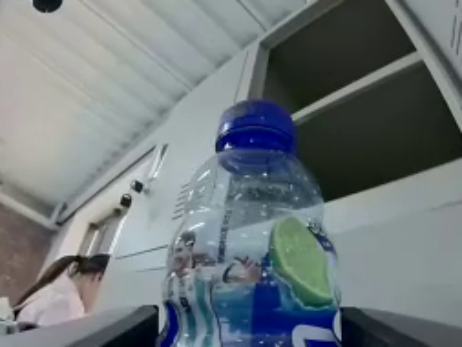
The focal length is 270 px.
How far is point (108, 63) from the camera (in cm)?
188.2
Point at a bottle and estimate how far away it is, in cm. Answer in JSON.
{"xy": [251, 340], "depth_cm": 6.9}
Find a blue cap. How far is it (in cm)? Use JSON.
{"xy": [254, 123], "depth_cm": 11.1}
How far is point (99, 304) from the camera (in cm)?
41.6
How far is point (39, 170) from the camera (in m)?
3.213
